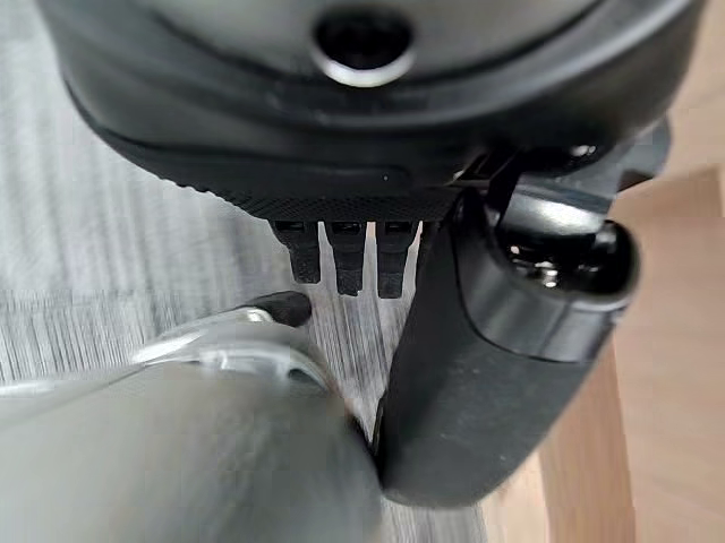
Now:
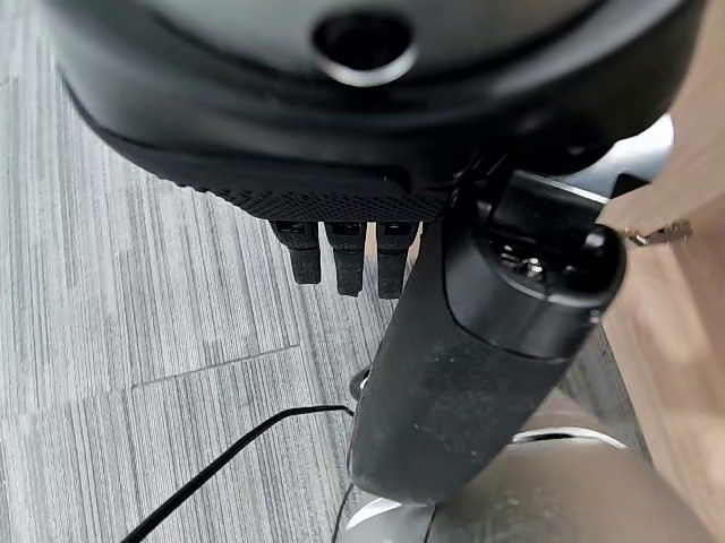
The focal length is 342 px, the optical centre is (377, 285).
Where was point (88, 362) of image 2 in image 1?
out of view
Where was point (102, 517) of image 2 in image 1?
out of view
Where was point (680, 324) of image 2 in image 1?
hidden
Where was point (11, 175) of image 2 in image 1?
out of view
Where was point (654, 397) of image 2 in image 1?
hidden
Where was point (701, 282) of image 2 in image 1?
hidden
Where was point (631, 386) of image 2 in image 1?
hidden
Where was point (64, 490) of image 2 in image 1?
out of view
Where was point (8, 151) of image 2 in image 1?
out of view
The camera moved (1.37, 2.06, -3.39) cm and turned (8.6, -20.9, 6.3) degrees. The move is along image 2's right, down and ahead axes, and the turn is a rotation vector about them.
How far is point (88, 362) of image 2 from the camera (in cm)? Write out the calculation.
Same point in image 1: out of view, so can't triangulate
Depth by eye ≈ 62.7 cm
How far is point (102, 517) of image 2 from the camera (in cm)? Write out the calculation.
Same point in image 1: out of view, so can't triangulate
Depth by eye ≈ 58.0 cm
